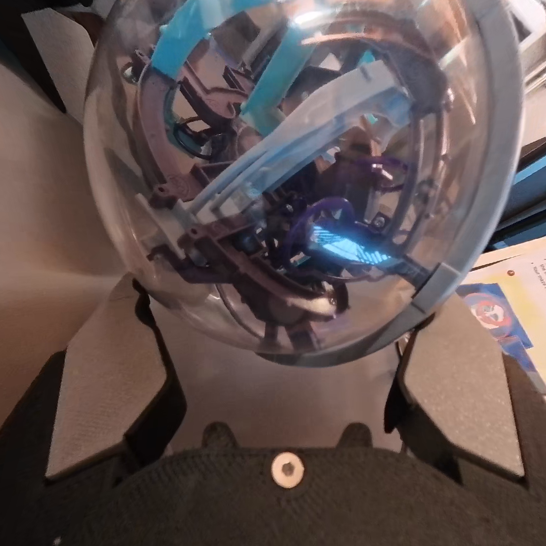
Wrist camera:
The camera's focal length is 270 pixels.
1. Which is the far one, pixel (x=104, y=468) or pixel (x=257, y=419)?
Pixel (x=257, y=419)
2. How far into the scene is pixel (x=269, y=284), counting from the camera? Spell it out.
Eighty-six millimetres
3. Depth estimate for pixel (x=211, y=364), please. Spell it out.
One hundred ninety-nine millimetres
